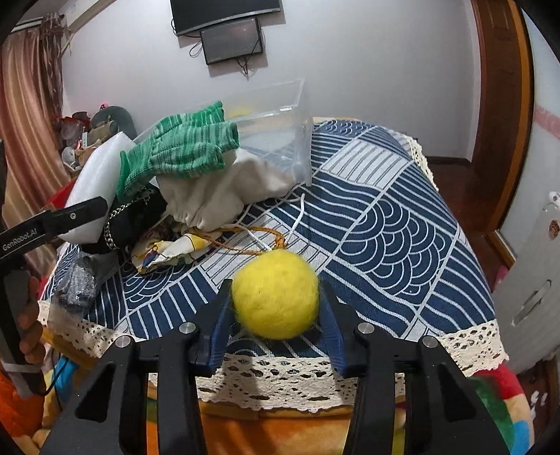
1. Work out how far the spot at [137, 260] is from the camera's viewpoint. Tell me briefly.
I'd say 17.1cm.
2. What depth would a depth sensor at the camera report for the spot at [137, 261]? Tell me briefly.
17.1cm, roughly.
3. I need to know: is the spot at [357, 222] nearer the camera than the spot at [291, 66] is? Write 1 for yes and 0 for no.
1
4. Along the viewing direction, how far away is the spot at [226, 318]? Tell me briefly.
9.3cm, roughly.
